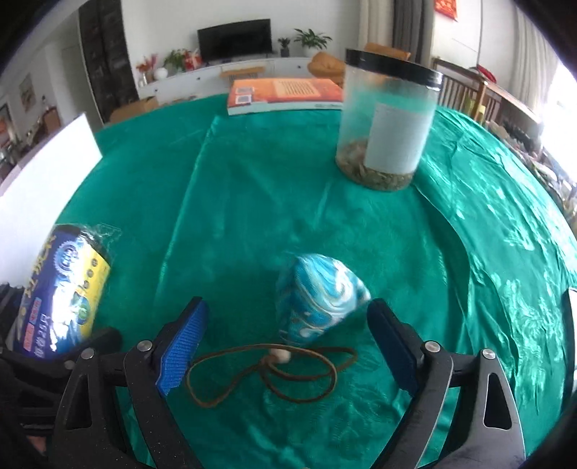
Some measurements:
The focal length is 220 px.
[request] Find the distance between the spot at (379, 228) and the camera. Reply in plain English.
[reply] The estimated depth of the spot at (379, 228) from the camera is 142 mm.
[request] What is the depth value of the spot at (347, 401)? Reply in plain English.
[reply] The distance from the camera to the spot at (347, 401) comes out to 79 mm.
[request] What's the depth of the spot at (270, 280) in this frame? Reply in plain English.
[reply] The camera is separated from the spot at (270, 280) by 122 mm.
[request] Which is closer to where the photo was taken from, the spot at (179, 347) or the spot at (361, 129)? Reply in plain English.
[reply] Checking the spot at (179, 347) against the spot at (361, 129), the one with less depth is the spot at (179, 347).
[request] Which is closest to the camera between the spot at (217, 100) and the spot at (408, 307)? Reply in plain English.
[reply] Depth-wise, of the spot at (217, 100) and the spot at (408, 307), the nearer is the spot at (408, 307).
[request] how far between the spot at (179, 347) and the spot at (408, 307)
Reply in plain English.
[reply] As the crow flies, the spot at (179, 347) to the spot at (408, 307) is 115 mm.
